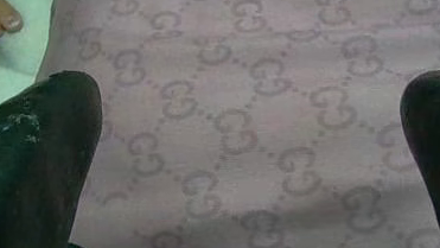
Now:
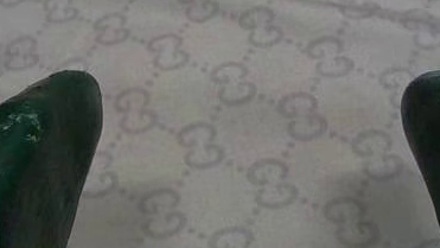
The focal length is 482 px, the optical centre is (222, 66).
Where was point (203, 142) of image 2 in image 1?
[389, 40]
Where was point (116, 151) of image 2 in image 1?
[315, 33]
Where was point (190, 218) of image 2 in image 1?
[378, 93]
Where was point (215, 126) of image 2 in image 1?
[400, 29]
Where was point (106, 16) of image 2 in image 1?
out of view
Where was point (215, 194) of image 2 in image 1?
[399, 79]
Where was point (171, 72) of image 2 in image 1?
out of view
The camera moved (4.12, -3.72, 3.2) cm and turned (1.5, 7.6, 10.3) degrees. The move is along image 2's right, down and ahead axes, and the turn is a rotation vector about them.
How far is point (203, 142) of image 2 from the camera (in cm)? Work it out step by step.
Match in image 1: (389, 40)
Lens distortion: small
Corrected for the turn = (389, 40) rotated by (-1.5, -7.6, -10.3) degrees = (314, 31)
Shift in x = 314 − 203 = 111 px
Pixels from centre = 314 − 222 = 92 px
Depth = (focal length × move right − pixels from centre × move ahead) / shift = (482 × 4.12 − 92 × 3.2) / 111 = (1985.84 − 294.4) / 111 = 1691.44 / 111 = 15.2 cm
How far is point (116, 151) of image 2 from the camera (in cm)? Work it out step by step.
Match in image 1: (315, 33)
Lens distortion: small
Corrected for the turn = (315, 33) rotated by (-1.5, -7.6, -10.3) degrees = (244, 36)
Shift in x = 244 − 116 = 128 px
Pixels from centre = 244 − 222 = 22 px
Depth = (focal length × move right − pixels from centre × move ahead) / shift = (482 × 4.12 − 22 × 3.2) / 128 = (1985.84 − 70.4) / 128 = 1915.44 / 128 = 15.0 cm
